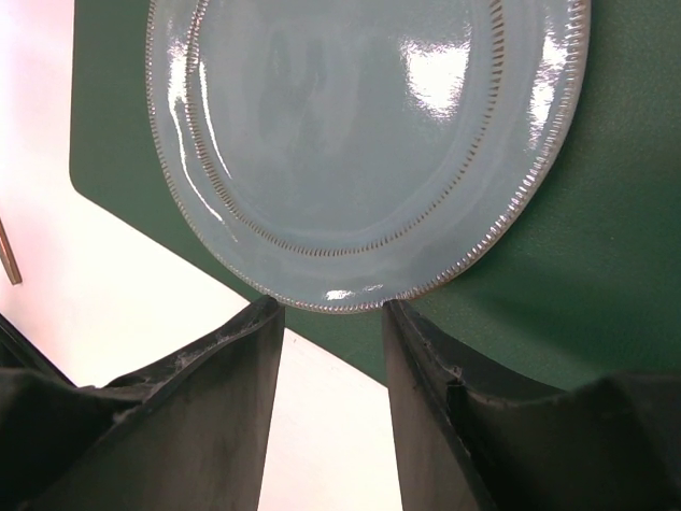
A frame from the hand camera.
Q1. Tell me if pixel <245, 270> is farther away than pixel <46, 359>. Reply YES or NO.
A1. NO.

Q2. Pixel <376, 388> — depth, in centimeters?
A2. 22.7 cm.

Q3. Please identify which of pixel <671, 263> and pixel <527, 354> is nearest the camera.
A3. Pixel <671, 263>.

Q4. How far does the camera sit from pixel <359, 53>, in centimeters?
A4. 18.7 cm.

